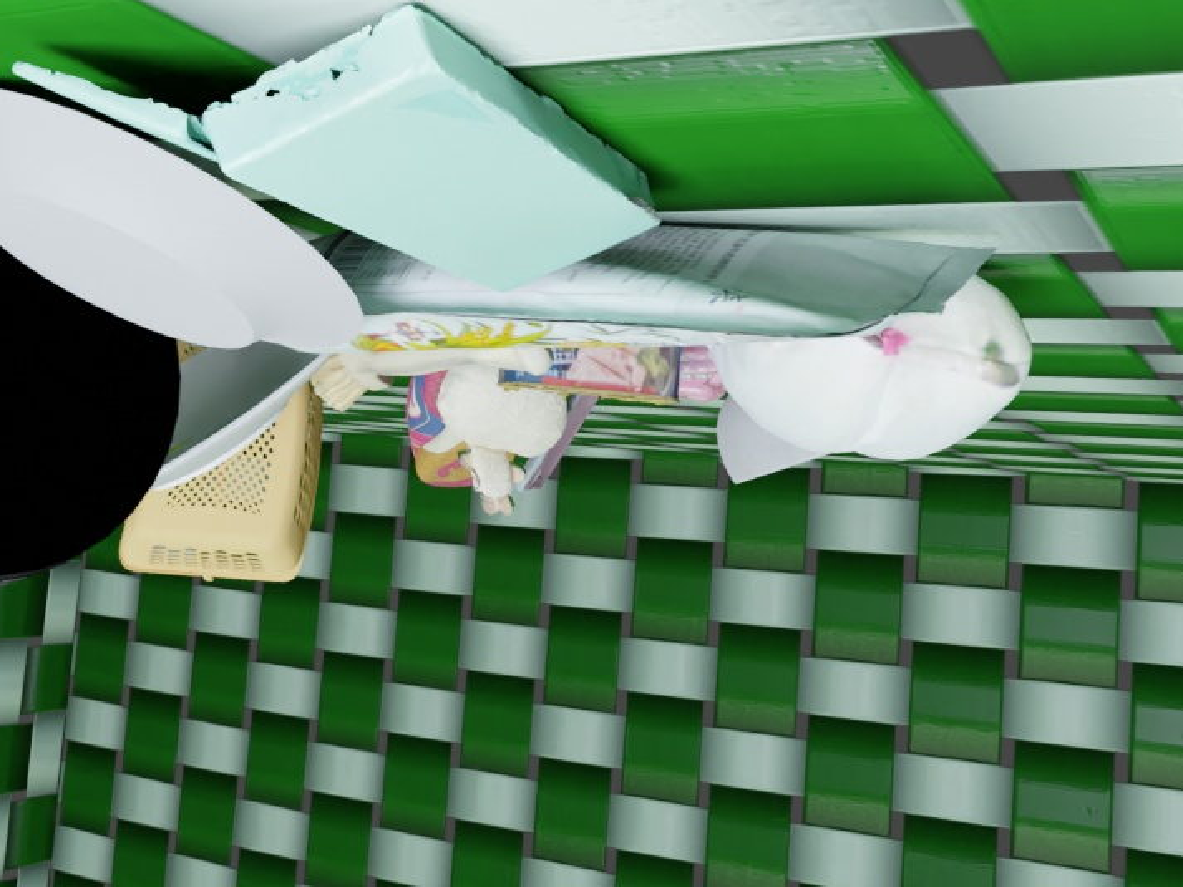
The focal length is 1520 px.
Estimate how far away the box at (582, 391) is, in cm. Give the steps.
Edges: (526, 468), (722, 382)
True size ≈ 14.3 cm
Apparent size = √((722 - 526)² + (468 - 382)²) = 214 px
Depth = focal length × true size / apparent size = 1520 × 14.3 / 214 = 101.6 cm
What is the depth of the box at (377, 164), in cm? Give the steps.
Edges: (16, 66), (657, 224)
True size ≈ 20.3 cm
Apparent size = √((657 - 16)² + (224 - 66)²) = 660 px
Depth = focal length × true size / apparent size = 1520 × 20.3 / 660 = 46.8 cm
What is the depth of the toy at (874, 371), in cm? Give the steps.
Edges: (716, 428), (1031, 345)
True size ≈ 15.0 cm
Apparent size = √((1031 - 716)² + (428 - 345)²) = 326 px
Depth = focal length × true size / apparent size = 1520 × 15.0 / 326 = 69.9 cm
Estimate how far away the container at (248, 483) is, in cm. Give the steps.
Edges: (294, 374), (292, 579)
True size ≈ 14.0 cm
Apparent size = √((294 - 292)² + (579 - 374)²) = 205 px
Depth = focal length × true size / apparent size = 1520 × 14.0 / 205 = 103.8 cm
